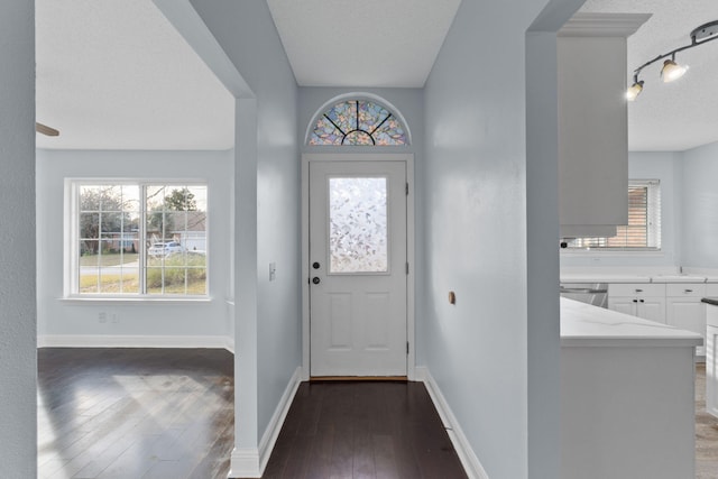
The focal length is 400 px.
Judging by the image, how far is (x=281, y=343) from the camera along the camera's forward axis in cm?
287

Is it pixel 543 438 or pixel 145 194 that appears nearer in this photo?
pixel 543 438

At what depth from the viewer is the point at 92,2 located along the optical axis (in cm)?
202

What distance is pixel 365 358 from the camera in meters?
3.69

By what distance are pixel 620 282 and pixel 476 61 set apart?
11.2 ft

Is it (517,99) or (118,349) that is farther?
(118,349)

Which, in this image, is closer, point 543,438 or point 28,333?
point 28,333

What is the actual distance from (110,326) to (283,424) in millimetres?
3309

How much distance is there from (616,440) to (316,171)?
2897 millimetres

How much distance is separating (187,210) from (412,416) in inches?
144

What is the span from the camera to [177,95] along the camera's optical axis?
3.21 m

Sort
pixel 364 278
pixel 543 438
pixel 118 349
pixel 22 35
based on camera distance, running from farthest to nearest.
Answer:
pixel 118 349, pixel 364 278, pixel 543 438, pixel 22 35

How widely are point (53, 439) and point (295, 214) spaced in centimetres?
228

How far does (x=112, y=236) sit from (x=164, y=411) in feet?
9.52

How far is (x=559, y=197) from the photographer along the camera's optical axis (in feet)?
5.34

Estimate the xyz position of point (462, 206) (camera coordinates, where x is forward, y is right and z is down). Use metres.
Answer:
(2.36, 0.62, -0.19)

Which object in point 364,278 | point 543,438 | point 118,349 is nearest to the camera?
point 543,438

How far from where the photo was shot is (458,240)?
2480 millimetres

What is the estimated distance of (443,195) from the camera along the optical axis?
2.86 m

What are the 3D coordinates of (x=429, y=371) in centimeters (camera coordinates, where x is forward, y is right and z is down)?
(348, 62, 116)

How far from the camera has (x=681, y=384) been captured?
159 centimetres

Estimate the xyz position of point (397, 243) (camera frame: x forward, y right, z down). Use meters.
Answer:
(3.68, 0.36, 0.04)

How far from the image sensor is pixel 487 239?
1.94 m
